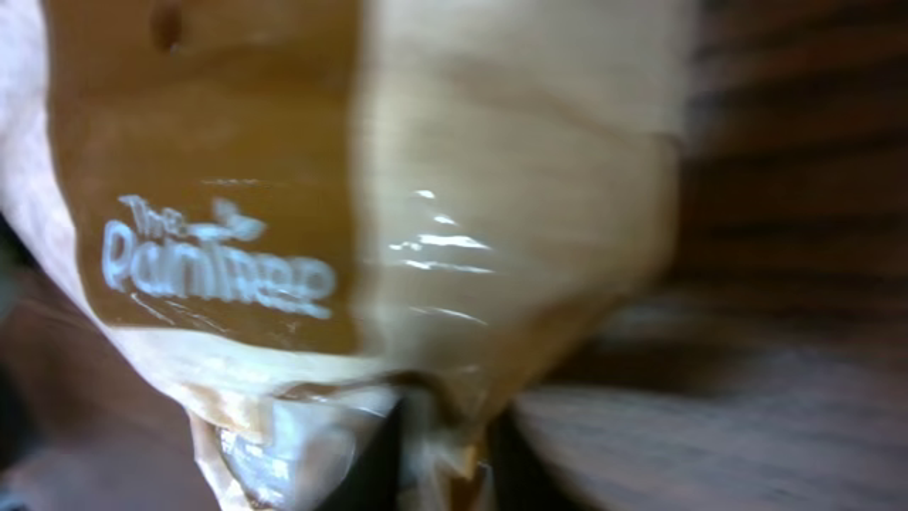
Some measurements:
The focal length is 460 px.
Shift needed to aim at the bag seen at x=355, y=185, excluding any forward motion?
[A] 2.0 centimeters left / 4.4 centimeters down [B] 2.0 centimeters left / 4.4 centimeters up
-> [B]
distance from camera to the bag seen at x=355, y=185?
[A] 4.5 centimeters [B] 9.6 centimeters
-> [B]
